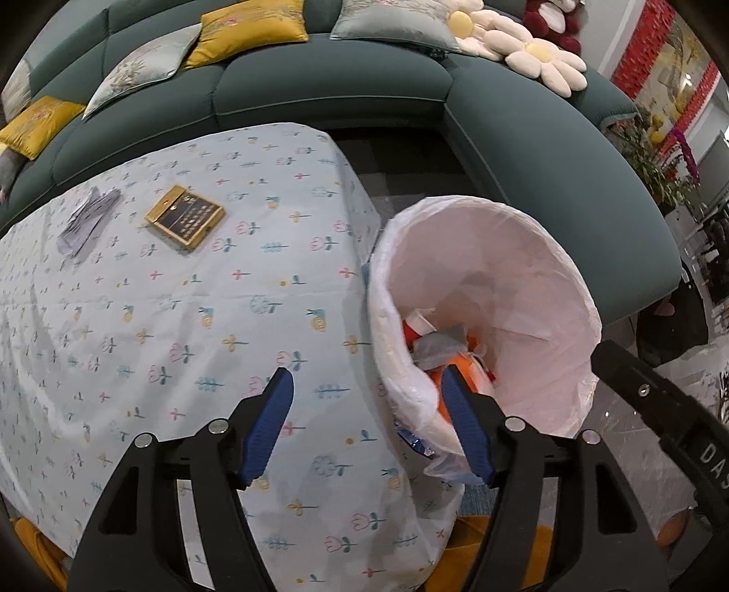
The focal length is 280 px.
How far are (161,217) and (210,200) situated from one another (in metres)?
0.060

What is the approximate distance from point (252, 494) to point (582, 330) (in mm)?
346

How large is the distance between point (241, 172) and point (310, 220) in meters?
0.121

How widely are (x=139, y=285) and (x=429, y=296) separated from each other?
1.186 ft

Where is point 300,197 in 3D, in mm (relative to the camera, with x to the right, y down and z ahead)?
(-68, -102, 274)

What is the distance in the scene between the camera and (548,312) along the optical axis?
289 millimetres

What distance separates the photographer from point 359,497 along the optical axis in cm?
16.4

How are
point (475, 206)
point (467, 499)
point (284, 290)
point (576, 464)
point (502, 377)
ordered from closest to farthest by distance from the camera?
point (576, 464) < point (284, 290) < point (475, 206) < point (502, 377) < point (467, 499)

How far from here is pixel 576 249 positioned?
15.80 inches

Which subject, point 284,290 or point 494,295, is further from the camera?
point 494,295

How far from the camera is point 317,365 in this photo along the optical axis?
20.4 centimetres

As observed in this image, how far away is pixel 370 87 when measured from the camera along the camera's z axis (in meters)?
0.621

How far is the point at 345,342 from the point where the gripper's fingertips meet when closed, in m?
0.084

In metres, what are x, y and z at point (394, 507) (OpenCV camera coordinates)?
(0.021, 0.156, 0.161)

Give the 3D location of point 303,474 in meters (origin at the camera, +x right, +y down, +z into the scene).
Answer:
(-0.044, 0.129, 0.168)

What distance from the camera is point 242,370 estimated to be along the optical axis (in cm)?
19.6

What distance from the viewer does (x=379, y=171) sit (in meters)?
0.932

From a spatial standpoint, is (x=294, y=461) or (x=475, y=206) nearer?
(x=294, y=461)

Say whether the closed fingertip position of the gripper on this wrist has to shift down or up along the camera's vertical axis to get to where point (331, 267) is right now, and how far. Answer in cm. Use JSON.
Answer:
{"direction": "up", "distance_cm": 6.0}

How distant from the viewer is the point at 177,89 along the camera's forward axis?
19.89 inches

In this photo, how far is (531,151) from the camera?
0.476 metres

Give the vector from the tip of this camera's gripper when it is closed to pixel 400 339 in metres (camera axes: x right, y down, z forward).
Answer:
(0.024, -0.005, 0.056)

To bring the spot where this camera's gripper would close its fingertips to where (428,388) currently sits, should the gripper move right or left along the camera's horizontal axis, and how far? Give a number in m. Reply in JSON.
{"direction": "right", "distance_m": 0.043}

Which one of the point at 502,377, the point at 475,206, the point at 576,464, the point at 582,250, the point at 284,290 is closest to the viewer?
the point at 576,464

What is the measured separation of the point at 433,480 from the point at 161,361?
308 mm

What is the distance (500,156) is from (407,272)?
1.424ft

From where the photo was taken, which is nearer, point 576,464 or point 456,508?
point 576,464
